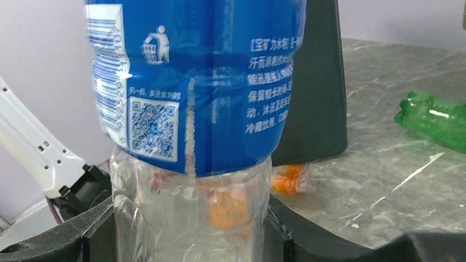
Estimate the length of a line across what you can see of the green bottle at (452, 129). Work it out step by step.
True size ~ 6.5 cm
Edge pixels: (448, 148), (460, 101)
Size in the image = sqrt((460 - 448)**2 + (148 - 101)**2) = 49 px
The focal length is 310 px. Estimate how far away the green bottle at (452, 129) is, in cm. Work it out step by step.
Distance from the camera = focal length * true size / size in the image = 310 * 6.5 / 49 = 41.1 cm
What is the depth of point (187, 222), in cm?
9.2
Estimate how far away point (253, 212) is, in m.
0.10
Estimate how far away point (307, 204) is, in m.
0.46
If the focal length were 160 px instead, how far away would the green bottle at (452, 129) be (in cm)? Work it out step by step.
Distance from the camera = focal length * true size / size in the image = 160 * 6.5 / 49 = 21.2 cm
